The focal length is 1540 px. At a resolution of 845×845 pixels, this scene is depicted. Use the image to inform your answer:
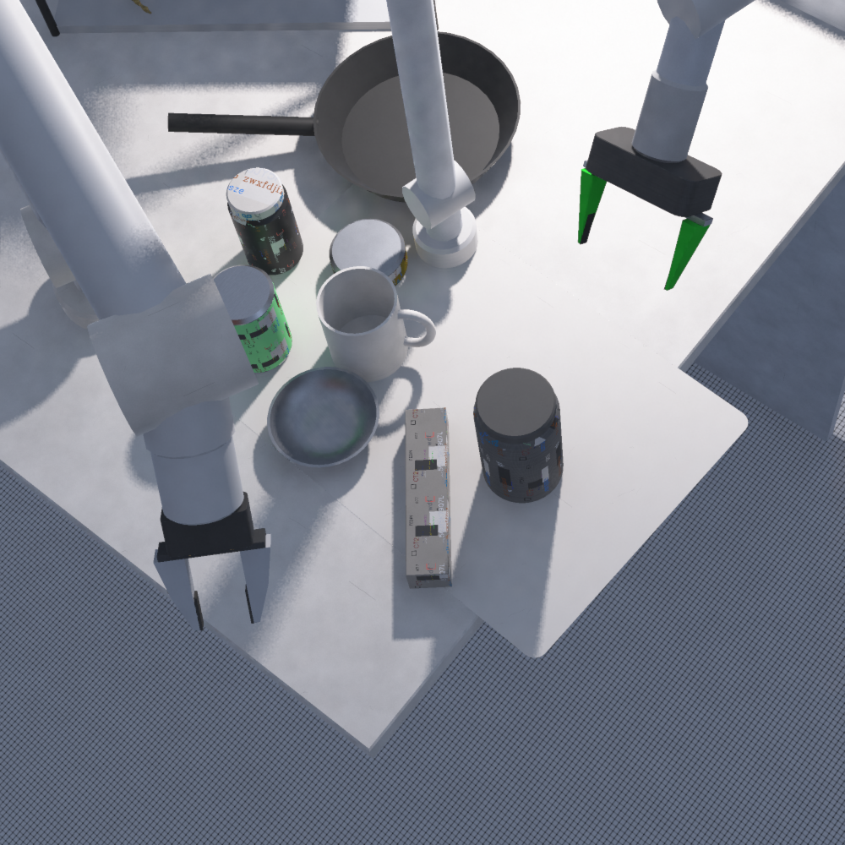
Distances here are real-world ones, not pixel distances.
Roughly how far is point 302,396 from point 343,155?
1.060 ft

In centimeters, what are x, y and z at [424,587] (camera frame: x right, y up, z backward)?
(0.2, -16.6, -153.9)

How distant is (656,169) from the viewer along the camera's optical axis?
4.039 feet

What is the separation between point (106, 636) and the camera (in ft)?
8.470

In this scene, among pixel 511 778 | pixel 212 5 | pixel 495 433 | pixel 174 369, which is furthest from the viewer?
pixel 511 778

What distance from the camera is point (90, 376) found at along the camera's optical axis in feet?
5.574

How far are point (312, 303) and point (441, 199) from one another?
0.651 feet

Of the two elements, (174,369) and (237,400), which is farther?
(237,400)

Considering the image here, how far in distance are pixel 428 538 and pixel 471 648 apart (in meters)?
1.011

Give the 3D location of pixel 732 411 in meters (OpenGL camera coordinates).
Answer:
(0.321, 0.012, -1.594)

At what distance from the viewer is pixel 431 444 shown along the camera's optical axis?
5.165 ft

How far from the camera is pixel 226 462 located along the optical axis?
119.4cm

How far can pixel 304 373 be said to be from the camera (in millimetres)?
1641

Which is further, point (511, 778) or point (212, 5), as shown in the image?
point (511, 778)

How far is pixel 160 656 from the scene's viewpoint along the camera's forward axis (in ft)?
8.383

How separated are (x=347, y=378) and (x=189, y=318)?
1.696 feet

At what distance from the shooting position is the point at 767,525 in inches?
100.22
